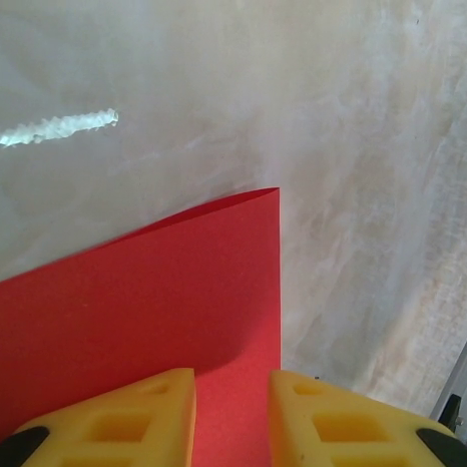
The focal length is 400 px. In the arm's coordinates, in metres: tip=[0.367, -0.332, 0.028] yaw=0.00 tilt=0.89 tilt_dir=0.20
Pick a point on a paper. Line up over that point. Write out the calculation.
Paper: pixel (114, 312)
Going straight down, the gripper lands at: (202, 372)
Offset right in the picture: about -0.023 m
Offset up in the picture: about 0.026 m
Picture right, in the arm's axes = (cos(yaw), sin(yaw)) = (cos(0.00), sin(0.00)) = (1.000, 0.000)
Picture up, in the arm's axes = (-sin(yaw), cos(yaw)) = (0.000, 1.000)
Move = offset right * picture right + offset up * picture up = -0.023 * (1.000, 0.000) + 0.026 * (0.000, 1.000) = (-0.023, 0.026) m
New position = tip + move = (0.367, -0.332) + (-0.023, 0.026) = (0.344, -0.306) m
Length of the move = sqrt((-0.023)^2 + 0.026^2) = 0.035 m
Already lined up (within 0.02 m)? 0.035 >= 0.02, so no
